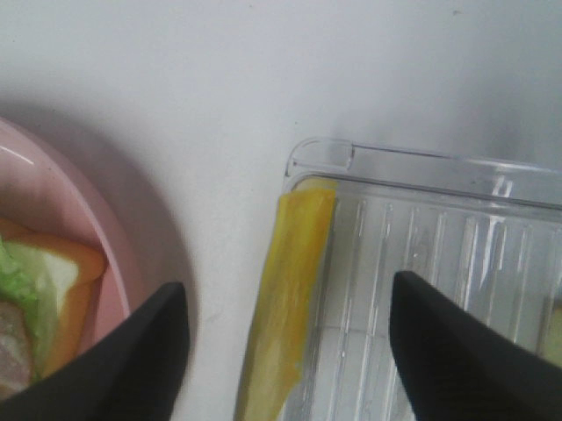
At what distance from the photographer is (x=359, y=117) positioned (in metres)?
0.186

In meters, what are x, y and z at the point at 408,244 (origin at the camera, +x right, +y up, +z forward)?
(0.053, -0.021, 0.183)

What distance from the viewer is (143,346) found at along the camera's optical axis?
0.287 feet

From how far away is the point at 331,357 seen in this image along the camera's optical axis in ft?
0.617

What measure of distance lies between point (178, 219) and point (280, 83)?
0.075m

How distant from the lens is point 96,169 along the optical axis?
0.667 ft

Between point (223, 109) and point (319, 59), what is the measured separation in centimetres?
4.7

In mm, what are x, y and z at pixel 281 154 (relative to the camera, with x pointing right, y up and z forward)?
(0, 18, 191)

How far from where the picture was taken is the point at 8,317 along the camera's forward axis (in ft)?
0.571

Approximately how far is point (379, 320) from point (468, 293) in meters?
0.037

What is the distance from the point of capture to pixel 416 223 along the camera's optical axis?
0.182 m

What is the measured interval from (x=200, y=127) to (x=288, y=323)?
0.318 feet

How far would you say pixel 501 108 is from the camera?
17.8 centimetres

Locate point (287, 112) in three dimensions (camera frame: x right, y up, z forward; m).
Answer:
(0.003, 0.036, 0.191)

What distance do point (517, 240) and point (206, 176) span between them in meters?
0.132

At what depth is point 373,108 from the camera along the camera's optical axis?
18.6 centimetres

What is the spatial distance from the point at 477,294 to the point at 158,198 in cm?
14.2

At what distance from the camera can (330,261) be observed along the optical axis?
187 mm
